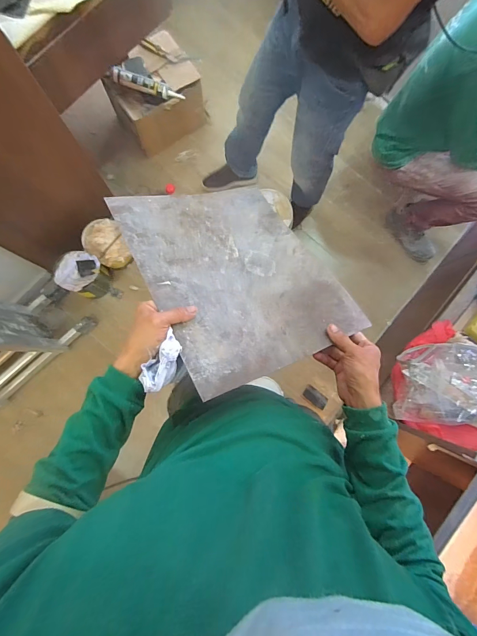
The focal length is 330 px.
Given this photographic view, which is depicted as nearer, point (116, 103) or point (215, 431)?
point (215, 431)

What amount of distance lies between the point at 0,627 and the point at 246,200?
0.686 m

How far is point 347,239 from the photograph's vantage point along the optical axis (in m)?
1.612

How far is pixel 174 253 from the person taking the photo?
55.1cm

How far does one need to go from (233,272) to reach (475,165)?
1.075 m

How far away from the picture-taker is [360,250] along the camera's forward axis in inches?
63.57

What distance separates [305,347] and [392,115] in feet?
3.573

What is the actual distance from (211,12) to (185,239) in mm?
1731

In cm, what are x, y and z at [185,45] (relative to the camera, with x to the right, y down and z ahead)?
(-26.6, -136.1, 165.7)

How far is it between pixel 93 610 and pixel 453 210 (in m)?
1.483

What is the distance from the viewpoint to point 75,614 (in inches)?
7.37

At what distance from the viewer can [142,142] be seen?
56.27 inches

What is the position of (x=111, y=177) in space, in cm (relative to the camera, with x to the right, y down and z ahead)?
(-59.6, -66.1, 155.8)

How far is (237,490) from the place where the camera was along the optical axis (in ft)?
1.016

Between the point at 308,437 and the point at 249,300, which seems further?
the point at 249,300

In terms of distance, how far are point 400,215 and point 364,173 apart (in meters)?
0.329

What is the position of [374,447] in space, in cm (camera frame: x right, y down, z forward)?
(19.1, 18.2, 46.6)

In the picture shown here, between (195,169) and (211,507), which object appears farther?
(195,169)

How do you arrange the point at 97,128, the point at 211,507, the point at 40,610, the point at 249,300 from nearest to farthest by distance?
the point at 40,610, the point at 211,507, the point at 249,300, the point at 97,128

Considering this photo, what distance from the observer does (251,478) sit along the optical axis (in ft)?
1.096

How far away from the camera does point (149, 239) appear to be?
548 millimetres

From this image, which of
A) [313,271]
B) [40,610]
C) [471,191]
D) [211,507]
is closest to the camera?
[40,610]

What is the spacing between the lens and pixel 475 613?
630mm
